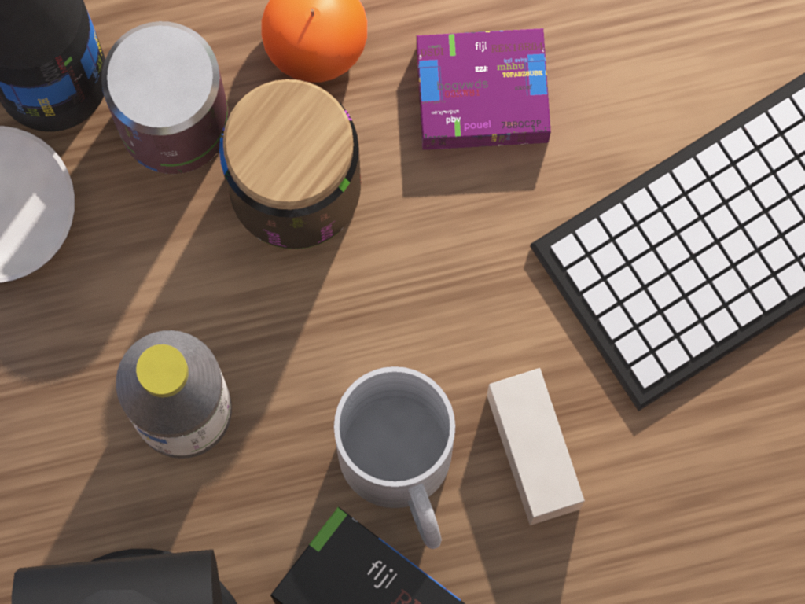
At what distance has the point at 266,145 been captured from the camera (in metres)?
1.66

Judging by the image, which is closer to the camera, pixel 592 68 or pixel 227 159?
pixel 227 159

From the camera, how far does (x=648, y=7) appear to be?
5.912ft

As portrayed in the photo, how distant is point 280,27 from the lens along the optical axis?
1738 mm

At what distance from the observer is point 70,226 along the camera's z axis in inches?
68.90

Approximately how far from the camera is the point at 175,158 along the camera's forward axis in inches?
68.31

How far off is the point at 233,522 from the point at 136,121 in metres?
0.27

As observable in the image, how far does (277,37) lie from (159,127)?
4.59 inches

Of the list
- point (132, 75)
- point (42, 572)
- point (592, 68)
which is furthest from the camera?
point (592, 68)

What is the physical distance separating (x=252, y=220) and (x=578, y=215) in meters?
0.22

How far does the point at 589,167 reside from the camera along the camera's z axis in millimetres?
1781

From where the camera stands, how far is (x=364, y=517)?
5.695 feet

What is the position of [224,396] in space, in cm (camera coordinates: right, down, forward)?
(-11.1, 5.9, 167.6)

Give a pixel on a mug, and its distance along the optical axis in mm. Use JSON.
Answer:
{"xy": [396, 442], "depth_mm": 1741}

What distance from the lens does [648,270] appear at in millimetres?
1750

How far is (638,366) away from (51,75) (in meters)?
0.42

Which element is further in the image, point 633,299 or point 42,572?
point 633,299

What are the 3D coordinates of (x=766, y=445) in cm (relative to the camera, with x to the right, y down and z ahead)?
(23.7, 9.3, 174.5)

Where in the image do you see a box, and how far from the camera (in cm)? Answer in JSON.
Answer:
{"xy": [483, 89], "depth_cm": 176.1}
